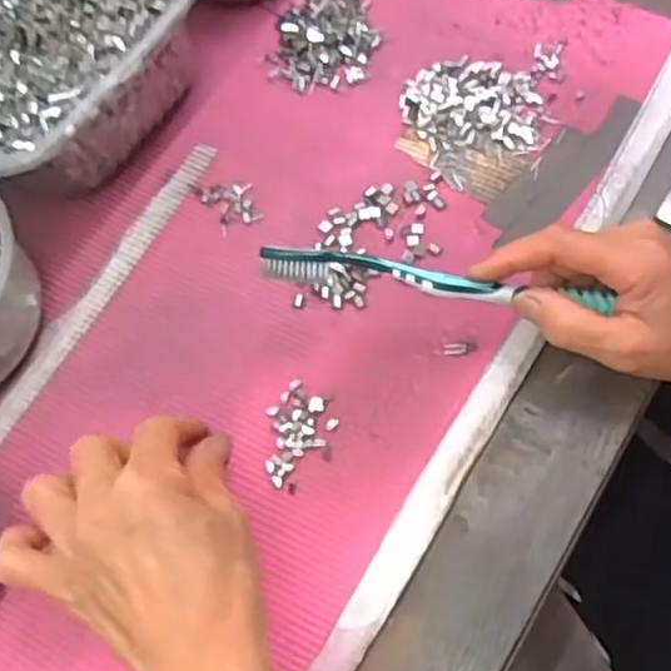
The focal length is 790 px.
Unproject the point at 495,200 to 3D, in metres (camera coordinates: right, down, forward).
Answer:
(0.091, -0.076, 0.438)

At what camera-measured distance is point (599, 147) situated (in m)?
0.44

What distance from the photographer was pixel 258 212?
0.47 metres

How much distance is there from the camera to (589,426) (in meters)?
0.39

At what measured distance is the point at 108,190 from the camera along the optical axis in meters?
0.49

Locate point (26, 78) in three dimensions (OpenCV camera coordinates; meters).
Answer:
(-0.169, -0.145, 0.481)

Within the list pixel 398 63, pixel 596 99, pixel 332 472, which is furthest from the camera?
pixel 398 63

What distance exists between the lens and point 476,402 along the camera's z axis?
0.40m

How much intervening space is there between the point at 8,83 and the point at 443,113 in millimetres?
249

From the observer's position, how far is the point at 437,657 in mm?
371

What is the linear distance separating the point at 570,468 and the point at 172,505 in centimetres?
19.0

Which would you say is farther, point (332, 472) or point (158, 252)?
point (158, 252)

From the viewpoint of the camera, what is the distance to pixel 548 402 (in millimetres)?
401

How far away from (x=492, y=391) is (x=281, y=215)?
161 millimetres

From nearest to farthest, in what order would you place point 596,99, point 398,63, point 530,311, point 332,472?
1. point 530,311
2. point 332,472
3. point 596,99
4. point 398,63

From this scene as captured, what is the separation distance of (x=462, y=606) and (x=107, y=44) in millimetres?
353

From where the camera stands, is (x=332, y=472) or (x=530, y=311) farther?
(x=332, y=472)

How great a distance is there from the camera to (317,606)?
1.244 feet

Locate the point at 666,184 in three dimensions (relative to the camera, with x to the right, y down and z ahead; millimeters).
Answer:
(188, -86, 424)

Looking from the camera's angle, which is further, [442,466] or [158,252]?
[158,252]

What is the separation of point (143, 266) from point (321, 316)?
0.358ft

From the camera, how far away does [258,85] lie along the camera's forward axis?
50.6 cm

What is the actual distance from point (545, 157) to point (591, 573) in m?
0.34
